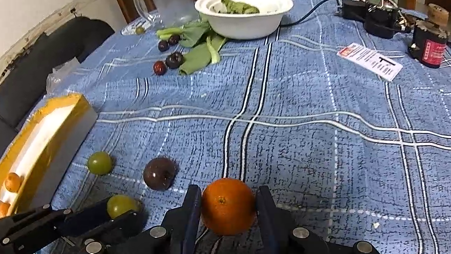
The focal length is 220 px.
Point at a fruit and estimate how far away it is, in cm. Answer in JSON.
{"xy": [228, 200], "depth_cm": 11.4}
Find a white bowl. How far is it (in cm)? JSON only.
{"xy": [273, 4], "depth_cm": 30.2}
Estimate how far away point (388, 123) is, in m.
0.157
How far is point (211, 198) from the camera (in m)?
0.117
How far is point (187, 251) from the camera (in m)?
0.070
